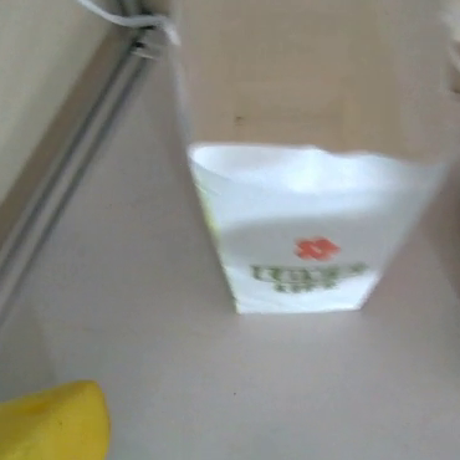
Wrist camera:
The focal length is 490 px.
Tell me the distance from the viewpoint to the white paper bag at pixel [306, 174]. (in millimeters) About 201 mm.
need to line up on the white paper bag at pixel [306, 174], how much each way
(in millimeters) Correction is 0 mm to the left and 3 mm up.
